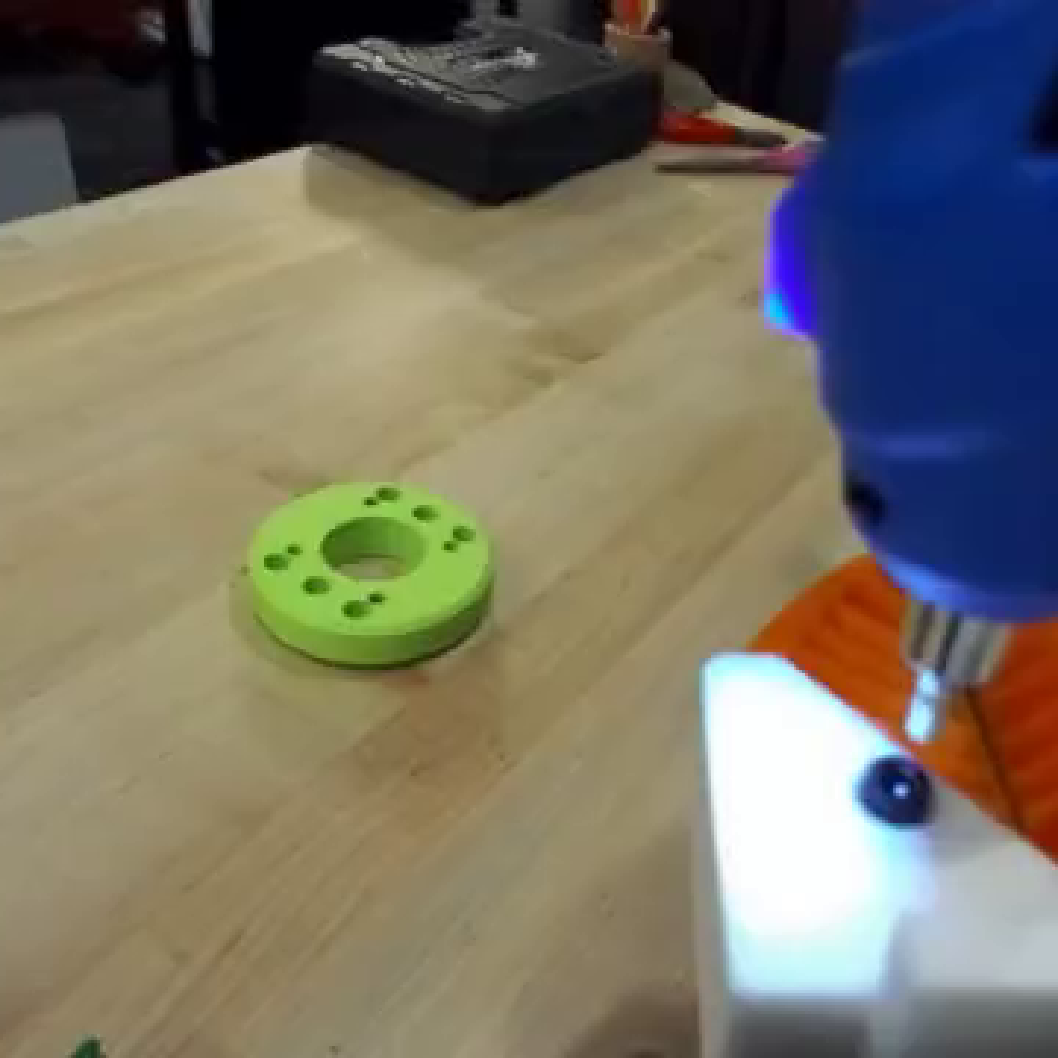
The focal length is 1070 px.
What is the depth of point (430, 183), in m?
0.734
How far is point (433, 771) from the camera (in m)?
0.347
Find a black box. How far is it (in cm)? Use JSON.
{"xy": [492, 113], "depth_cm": 69.2}
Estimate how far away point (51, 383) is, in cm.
48.4
